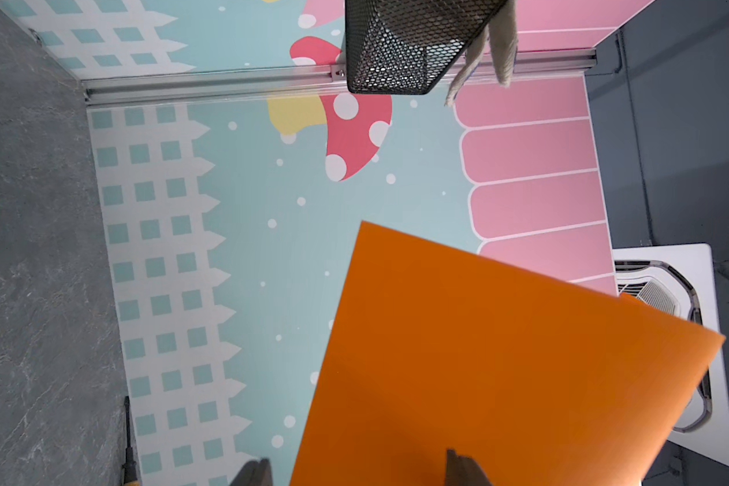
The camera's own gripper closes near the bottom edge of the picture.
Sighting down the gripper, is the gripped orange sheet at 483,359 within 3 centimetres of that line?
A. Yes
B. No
B
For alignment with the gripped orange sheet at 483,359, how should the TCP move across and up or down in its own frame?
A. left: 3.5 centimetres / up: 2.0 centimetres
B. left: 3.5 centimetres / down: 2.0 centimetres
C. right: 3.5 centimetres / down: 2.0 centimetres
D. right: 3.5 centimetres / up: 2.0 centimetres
D
